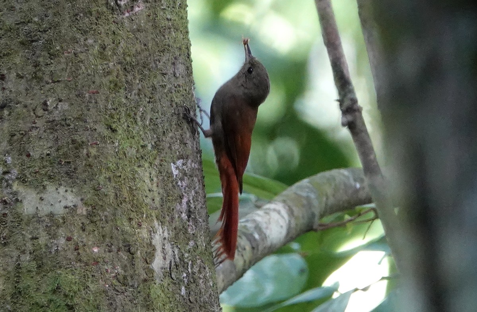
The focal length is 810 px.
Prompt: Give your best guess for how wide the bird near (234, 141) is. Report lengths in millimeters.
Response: 33

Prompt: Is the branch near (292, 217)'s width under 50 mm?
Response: yes

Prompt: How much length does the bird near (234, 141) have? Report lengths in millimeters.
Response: 162

